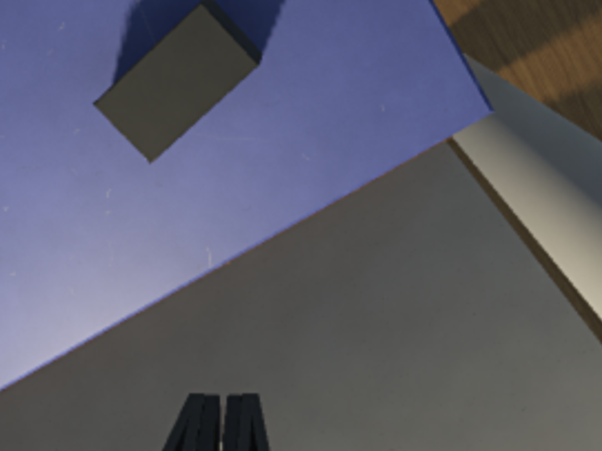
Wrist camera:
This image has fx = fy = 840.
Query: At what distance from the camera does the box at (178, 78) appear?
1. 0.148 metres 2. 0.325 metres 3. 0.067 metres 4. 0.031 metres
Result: 2
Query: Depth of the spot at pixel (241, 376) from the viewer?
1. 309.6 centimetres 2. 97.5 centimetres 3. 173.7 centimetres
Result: 2
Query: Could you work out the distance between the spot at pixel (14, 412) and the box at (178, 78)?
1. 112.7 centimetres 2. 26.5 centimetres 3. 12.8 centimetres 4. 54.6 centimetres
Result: 1
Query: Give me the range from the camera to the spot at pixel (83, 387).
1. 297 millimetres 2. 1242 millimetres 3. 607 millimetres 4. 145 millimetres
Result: 2
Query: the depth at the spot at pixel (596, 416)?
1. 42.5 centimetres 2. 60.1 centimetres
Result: 2
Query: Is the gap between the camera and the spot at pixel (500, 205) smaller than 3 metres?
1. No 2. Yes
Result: 2
